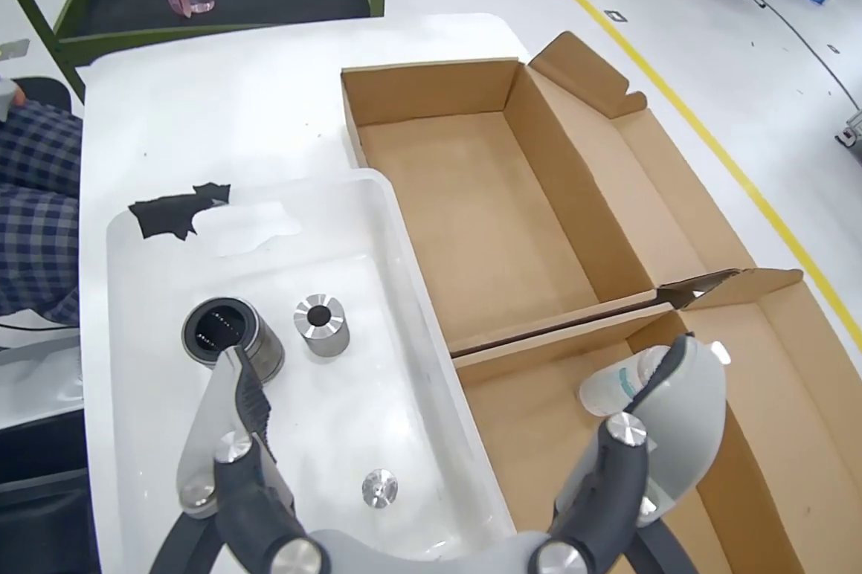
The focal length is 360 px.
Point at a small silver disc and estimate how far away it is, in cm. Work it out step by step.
Location: (380, 485)
Endpoints: (379, 469), (379, 508)
Apparent size = 508 - 469 = 39 px
True size ~ 2.9 cm
Depth = focal length * true size / apparent size = 360 * 2.9 / 39 = 26.8 cm
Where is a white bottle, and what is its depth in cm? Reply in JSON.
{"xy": [612, 387], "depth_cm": 27.5}
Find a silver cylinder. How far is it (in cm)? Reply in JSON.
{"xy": [321, 324], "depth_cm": 28.7}
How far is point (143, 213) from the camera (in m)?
0.238
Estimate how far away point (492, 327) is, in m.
0.340
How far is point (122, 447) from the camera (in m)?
0.187
